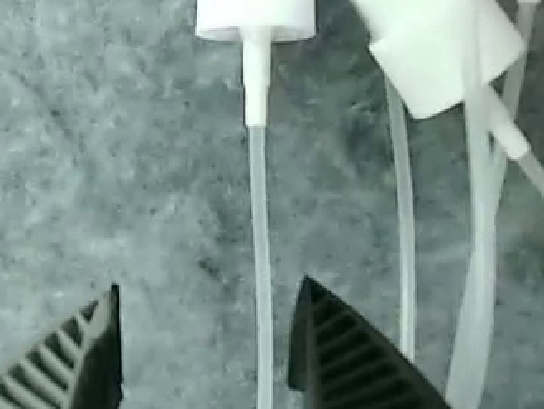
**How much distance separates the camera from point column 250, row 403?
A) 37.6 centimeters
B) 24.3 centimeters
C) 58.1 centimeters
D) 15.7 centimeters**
D)

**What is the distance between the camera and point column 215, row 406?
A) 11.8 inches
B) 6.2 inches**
B)

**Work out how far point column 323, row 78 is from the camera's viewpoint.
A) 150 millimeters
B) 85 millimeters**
A)

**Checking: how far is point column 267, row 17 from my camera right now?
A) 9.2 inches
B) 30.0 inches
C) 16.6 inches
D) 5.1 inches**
D)

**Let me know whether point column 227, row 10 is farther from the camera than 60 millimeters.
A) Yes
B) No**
A)

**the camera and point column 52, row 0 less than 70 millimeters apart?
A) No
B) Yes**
A)

